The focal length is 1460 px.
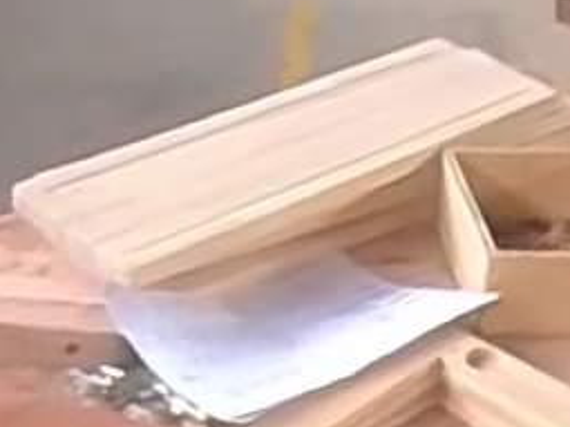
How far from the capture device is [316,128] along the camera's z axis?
1.456 meters

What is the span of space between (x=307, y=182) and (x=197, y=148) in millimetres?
111

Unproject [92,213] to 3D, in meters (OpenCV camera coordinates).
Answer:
(-0.171, 0.000, 1.306)

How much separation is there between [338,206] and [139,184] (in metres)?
0.191

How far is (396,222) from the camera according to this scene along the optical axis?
146.1 centimetres

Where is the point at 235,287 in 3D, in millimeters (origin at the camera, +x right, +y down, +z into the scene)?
(-45, 68, 1349)

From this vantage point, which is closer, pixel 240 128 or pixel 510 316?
pixel 510 316

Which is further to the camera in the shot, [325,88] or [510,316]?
[325,88]

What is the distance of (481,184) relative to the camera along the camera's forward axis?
1.466 metres

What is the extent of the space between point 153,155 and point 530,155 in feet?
1.263

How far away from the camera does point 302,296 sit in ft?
4.430

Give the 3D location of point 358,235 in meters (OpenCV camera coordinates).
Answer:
(0.072, 0.022, 1.422)

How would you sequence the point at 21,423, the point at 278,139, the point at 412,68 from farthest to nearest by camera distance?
the point at 412,68, the point at 278,139, the point at 21,423

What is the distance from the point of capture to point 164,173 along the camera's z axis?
4.455 feet

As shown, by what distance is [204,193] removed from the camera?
1328mm

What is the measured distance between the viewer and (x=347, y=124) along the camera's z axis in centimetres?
147.4

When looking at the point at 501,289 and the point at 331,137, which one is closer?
the point at 501,289

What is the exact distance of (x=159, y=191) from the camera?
4.382 ft

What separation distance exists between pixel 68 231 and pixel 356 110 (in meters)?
0.379

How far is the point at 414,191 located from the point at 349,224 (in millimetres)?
87

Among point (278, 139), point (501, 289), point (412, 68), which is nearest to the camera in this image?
point (501, 289)

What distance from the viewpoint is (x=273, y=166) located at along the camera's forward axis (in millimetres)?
1384

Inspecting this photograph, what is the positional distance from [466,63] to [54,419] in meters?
1.322
